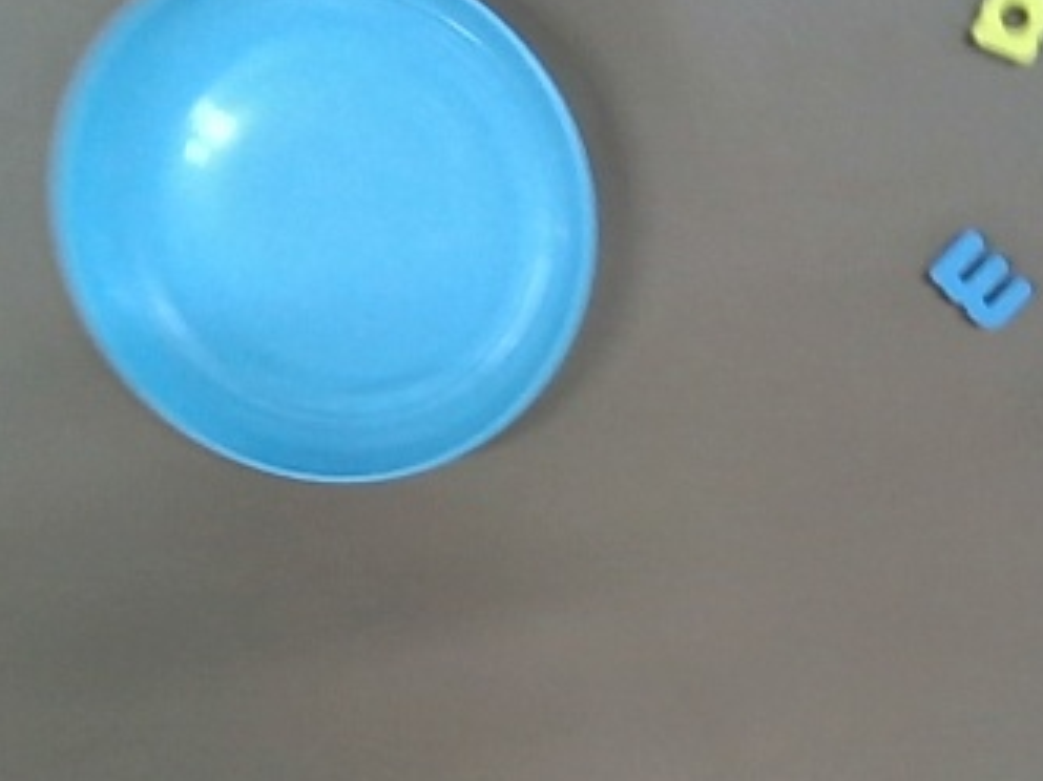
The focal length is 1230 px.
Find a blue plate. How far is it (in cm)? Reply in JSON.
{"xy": [326, 199], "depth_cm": 46.6}
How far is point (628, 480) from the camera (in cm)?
50.5
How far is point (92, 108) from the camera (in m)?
0.438
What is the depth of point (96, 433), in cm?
49.9
